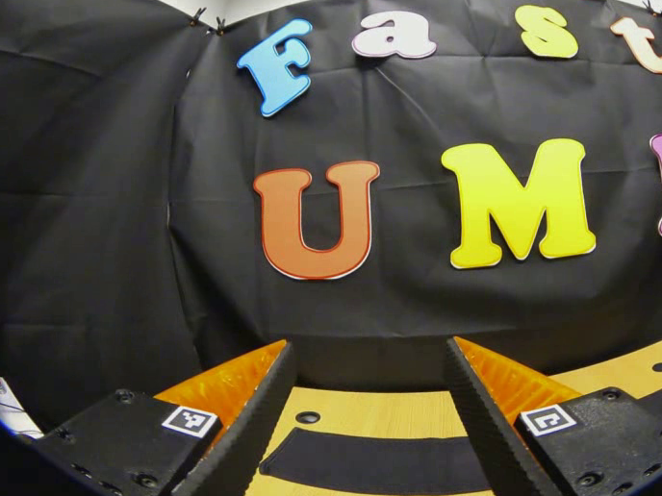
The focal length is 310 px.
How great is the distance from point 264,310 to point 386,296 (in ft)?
0.98

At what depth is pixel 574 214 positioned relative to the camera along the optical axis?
1.657 feet

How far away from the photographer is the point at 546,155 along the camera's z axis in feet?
1.72

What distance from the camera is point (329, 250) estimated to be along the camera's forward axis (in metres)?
0.68

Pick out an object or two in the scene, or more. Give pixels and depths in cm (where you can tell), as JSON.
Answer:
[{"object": "table", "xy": [377, 411], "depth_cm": 54.6}, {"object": "jeans", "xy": [377, 459]}]

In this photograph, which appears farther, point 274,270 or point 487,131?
point 274,270

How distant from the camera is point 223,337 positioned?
77.4 centimetres

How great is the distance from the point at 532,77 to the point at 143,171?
3.469ft

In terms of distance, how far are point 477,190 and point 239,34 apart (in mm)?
1019

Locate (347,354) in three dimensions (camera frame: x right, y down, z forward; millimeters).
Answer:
(31, 276, 665)

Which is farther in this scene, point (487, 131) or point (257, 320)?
point (257, 320)

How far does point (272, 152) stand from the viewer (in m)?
0.75

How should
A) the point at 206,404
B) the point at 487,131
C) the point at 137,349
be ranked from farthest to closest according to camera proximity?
1. the point at 137,349
2. the point at 487,131
3. the point at 206,404

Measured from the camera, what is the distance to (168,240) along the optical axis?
2.524ft

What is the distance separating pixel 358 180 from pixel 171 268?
1.848 feet

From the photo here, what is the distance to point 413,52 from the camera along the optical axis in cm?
62.2

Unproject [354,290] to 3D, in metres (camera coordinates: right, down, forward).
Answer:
(0.049, 0.106, 0.662)

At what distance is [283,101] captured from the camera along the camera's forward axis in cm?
74.7
